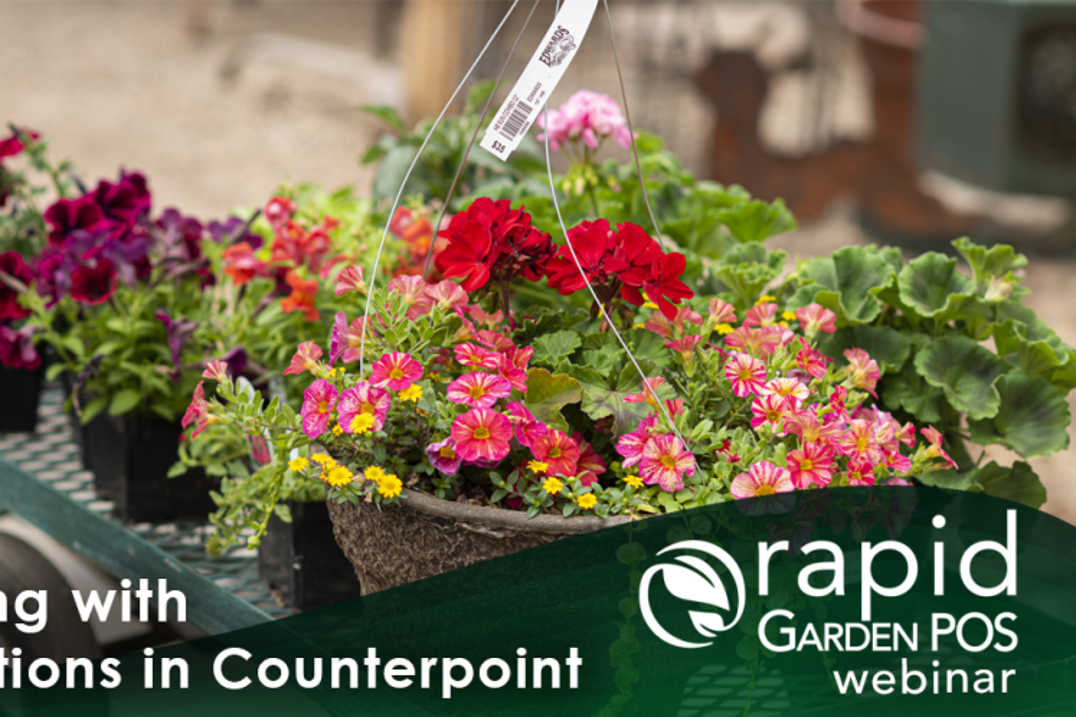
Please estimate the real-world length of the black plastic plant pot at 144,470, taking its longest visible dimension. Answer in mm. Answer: 128 mm
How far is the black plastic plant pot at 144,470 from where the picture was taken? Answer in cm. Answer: 146.4 cm
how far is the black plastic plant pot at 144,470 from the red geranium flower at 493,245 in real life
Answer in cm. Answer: 42.5 cm
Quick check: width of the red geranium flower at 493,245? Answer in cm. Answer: 7.9 cm
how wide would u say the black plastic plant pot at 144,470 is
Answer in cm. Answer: 9.0 cm
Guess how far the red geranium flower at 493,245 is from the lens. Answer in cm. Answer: 119.3 cm
